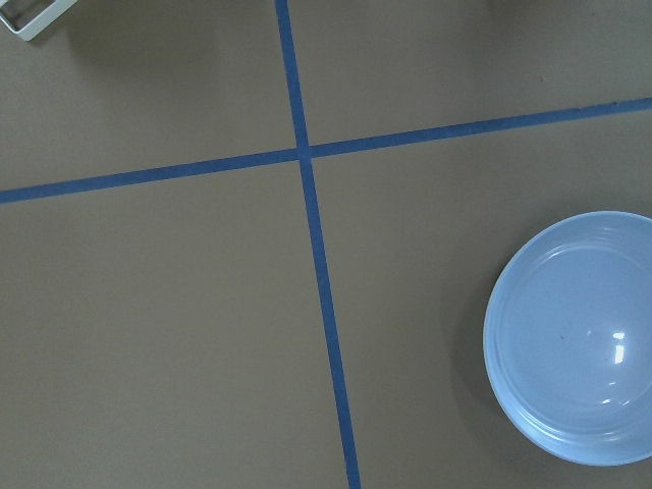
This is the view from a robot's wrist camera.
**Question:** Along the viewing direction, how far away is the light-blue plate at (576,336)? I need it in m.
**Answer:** approximately 0.394m

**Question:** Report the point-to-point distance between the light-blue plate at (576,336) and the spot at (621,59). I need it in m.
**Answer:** approximately 0.236m

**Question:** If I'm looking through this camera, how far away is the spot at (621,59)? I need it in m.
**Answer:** approximately 0.396m

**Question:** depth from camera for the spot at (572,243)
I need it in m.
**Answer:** approximately 0.384m

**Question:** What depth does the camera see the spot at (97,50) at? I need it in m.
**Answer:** approximately 0.376m

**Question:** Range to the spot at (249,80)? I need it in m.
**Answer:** approximately 0.382m

